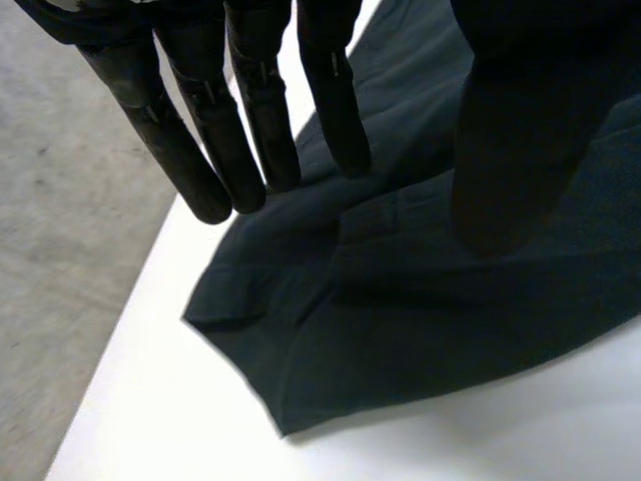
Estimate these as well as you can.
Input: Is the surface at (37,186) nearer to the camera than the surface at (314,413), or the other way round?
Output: surface at (314,413)
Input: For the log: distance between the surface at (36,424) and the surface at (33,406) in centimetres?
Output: 2.0
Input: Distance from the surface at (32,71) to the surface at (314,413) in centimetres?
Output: 53.8
